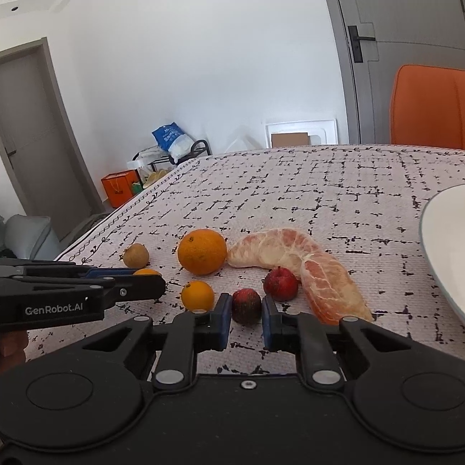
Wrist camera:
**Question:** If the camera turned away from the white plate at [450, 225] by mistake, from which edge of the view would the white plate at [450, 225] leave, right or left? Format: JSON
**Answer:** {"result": "right"}

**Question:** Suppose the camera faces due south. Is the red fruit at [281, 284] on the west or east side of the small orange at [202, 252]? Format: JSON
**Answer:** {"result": "west"}

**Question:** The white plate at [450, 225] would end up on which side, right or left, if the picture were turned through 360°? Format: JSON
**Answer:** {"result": "right"}

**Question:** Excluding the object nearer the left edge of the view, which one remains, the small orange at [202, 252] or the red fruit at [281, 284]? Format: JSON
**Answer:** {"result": "the red fruit"}

